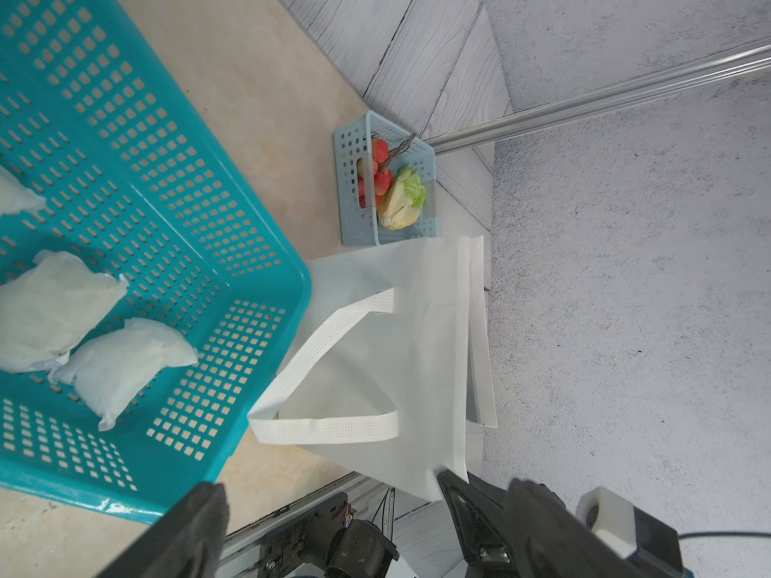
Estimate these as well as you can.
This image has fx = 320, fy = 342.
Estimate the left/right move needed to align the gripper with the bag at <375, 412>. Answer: 0.019 metres right to line up with the bag at <375, 412>.
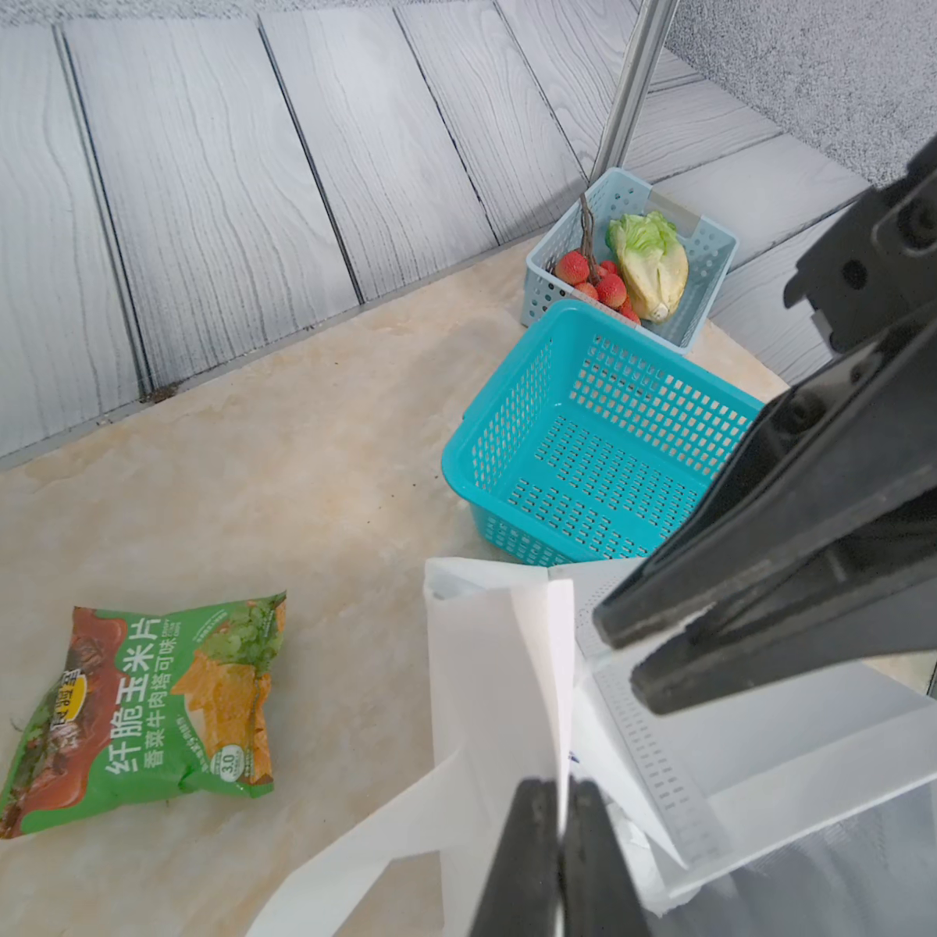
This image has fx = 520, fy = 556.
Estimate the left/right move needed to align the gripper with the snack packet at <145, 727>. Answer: 0.241 metres left to line up with the snack packet at <145, 727>.
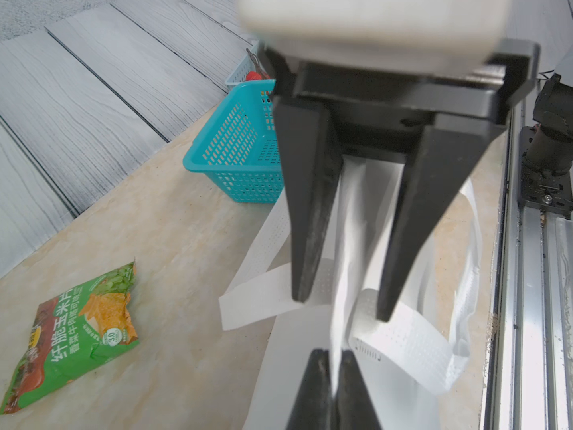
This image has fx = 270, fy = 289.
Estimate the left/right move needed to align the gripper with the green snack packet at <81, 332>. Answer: 0.284 metres left to line up with the green snack packet at <81, 332>.
